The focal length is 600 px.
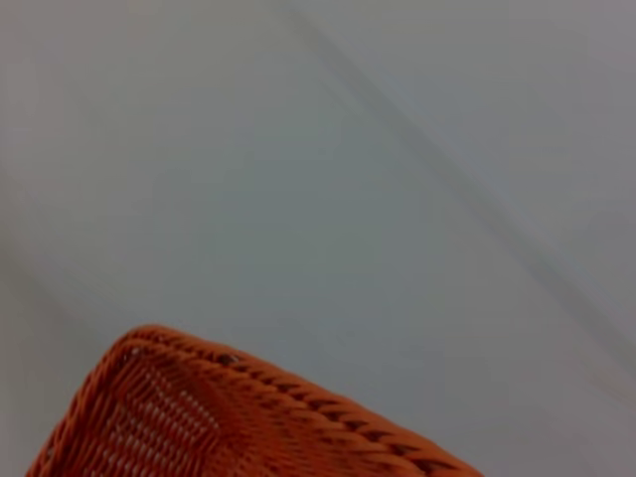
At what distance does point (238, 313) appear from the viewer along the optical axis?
37.6 centimetres

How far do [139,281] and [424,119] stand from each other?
206 millimetres

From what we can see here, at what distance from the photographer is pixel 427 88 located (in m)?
0.366

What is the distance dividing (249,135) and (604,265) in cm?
22.5

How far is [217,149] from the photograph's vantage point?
0.383 meters

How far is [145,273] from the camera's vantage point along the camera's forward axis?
38.6cm

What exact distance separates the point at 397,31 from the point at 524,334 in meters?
0.197

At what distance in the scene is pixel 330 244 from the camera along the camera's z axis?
1.213 feet

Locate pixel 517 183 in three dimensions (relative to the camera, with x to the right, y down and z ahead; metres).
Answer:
(0.113, -0.033, 0.356)

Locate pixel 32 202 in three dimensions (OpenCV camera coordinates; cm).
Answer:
(-19.2, -2.5, 39.8)

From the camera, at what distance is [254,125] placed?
38.0 cm

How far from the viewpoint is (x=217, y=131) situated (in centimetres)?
38.4

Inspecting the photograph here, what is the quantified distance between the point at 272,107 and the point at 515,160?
0.151 metres

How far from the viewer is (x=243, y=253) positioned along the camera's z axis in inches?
14.86
